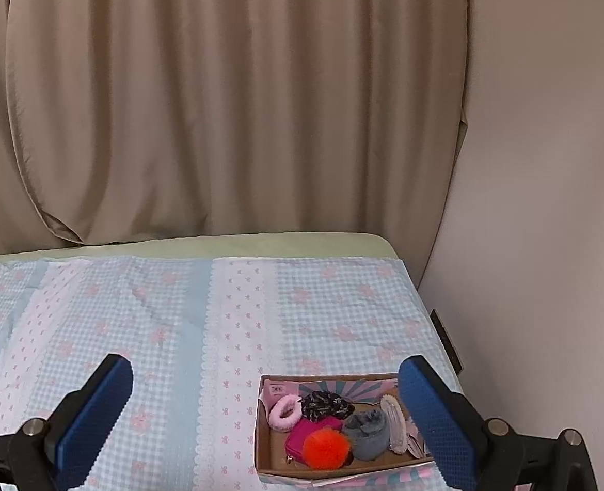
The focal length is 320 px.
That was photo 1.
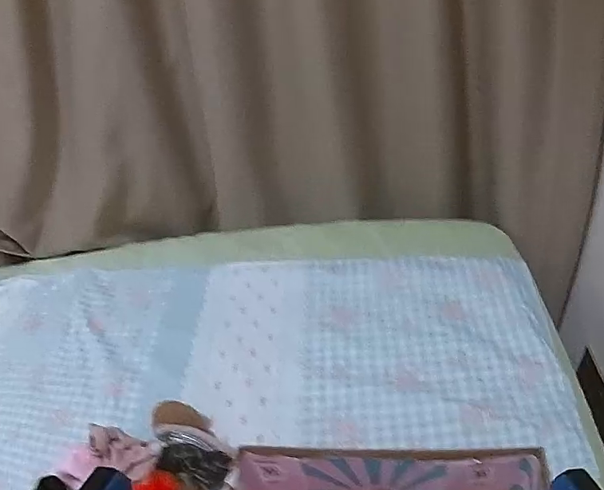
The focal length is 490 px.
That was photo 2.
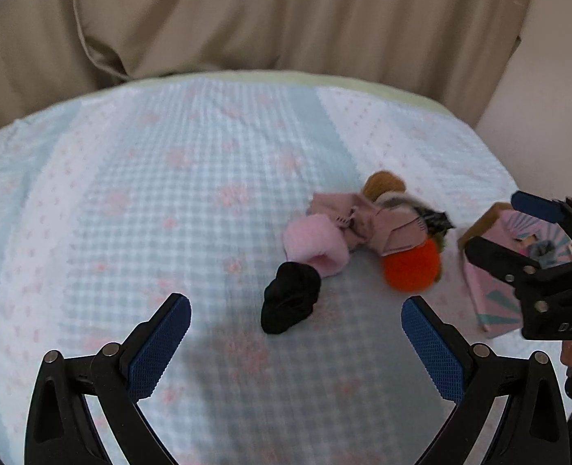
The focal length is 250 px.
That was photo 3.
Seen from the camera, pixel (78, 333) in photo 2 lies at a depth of eight hundred two millimetres.
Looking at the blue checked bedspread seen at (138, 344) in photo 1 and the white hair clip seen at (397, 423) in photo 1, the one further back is the blue checked bedspread.
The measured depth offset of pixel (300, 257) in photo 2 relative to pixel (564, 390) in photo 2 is three hundred twenty-two millimetres.
